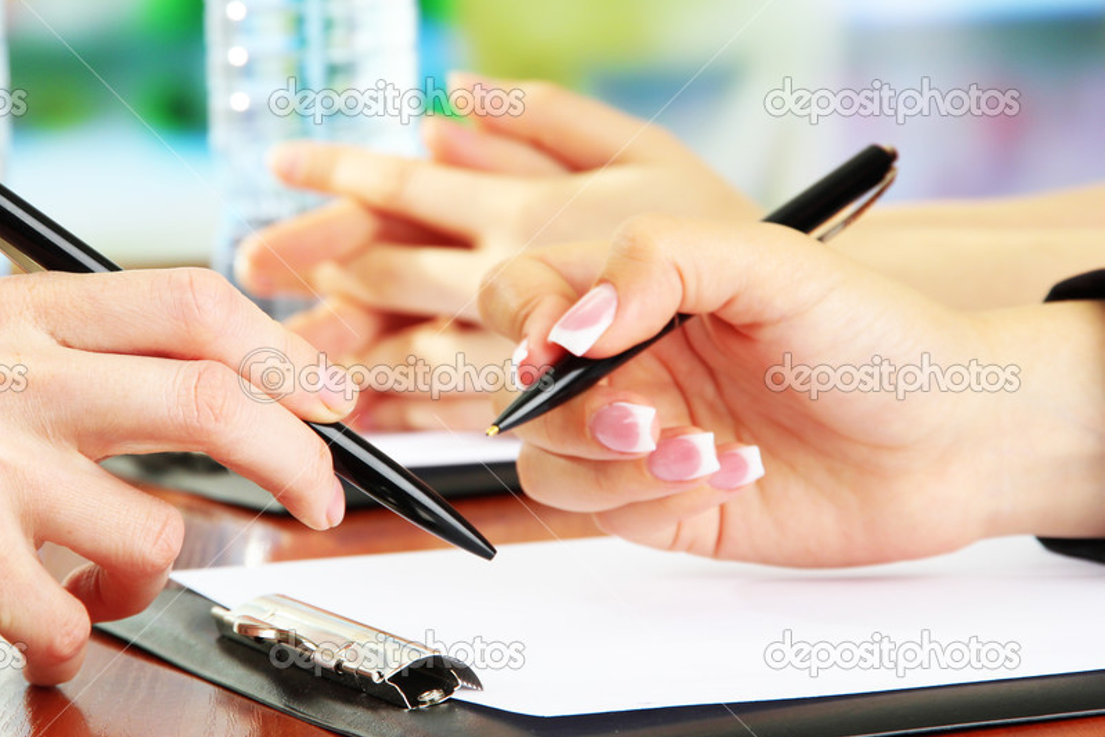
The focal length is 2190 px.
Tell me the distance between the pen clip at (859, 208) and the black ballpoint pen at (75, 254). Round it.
21 centimetres.

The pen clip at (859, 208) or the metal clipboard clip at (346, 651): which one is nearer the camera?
The metal clipboard clip.

